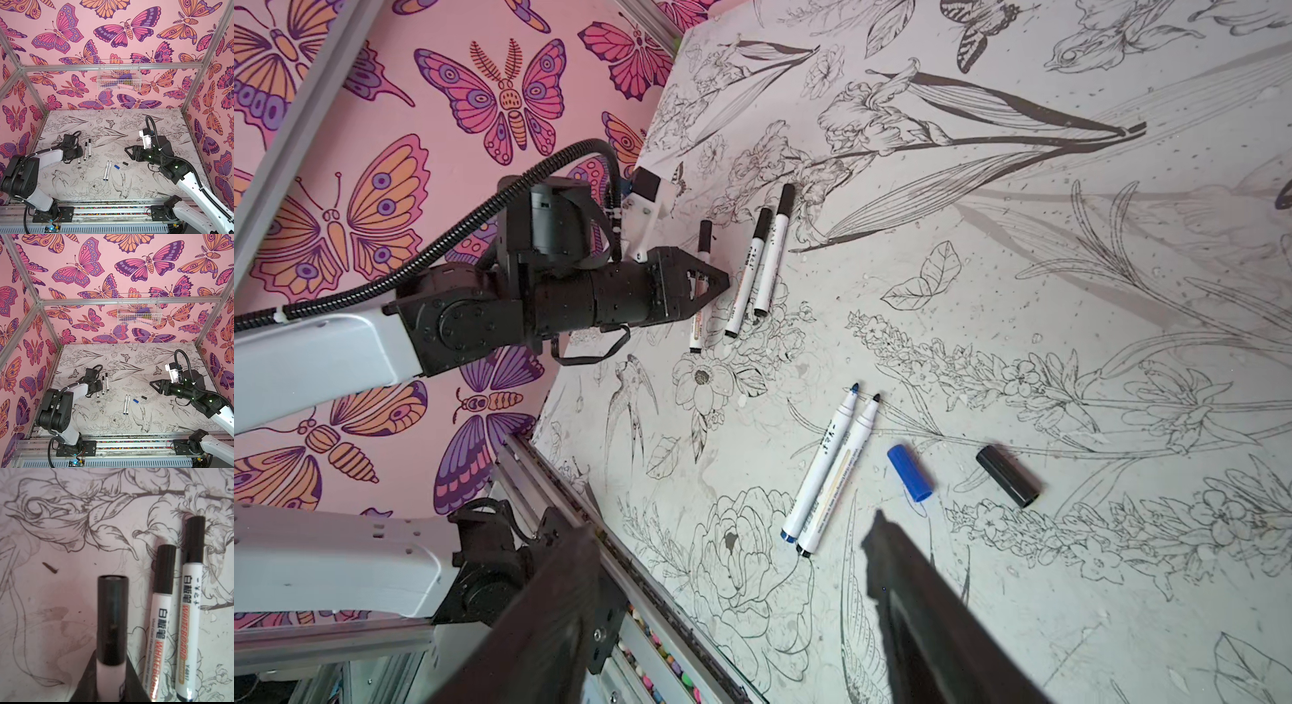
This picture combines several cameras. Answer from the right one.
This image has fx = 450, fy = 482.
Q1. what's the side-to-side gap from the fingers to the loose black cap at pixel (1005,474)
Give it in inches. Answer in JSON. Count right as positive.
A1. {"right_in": 6.5}

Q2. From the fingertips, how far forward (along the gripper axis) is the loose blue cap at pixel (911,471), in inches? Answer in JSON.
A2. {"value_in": 6.2}

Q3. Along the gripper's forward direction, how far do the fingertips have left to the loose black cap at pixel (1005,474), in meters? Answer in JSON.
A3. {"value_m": 0.129}

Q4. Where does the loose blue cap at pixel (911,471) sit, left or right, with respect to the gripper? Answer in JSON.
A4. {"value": "right"}

